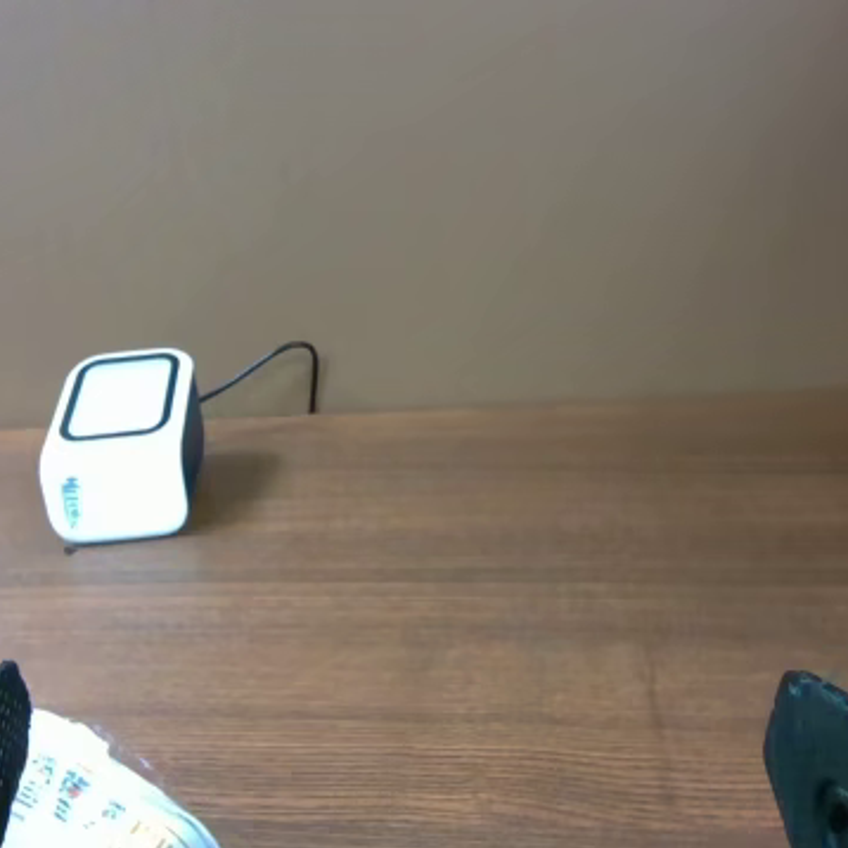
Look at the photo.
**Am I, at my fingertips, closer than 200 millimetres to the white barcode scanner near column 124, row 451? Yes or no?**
no

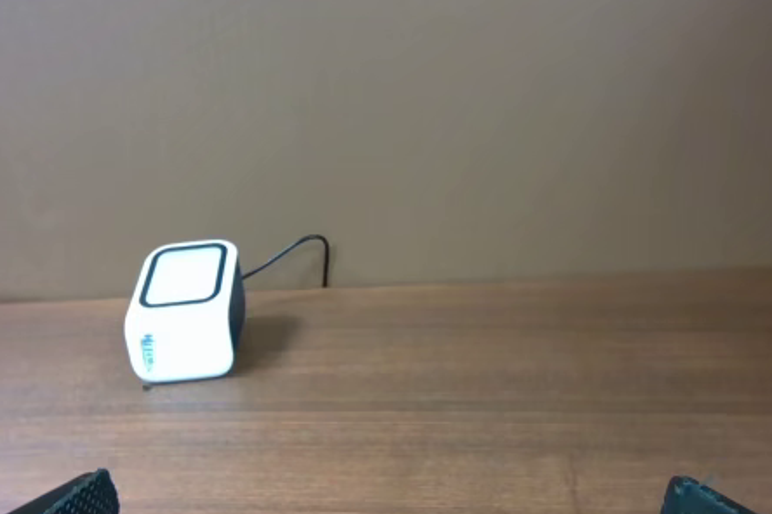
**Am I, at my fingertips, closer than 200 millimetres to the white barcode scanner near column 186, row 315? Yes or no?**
no

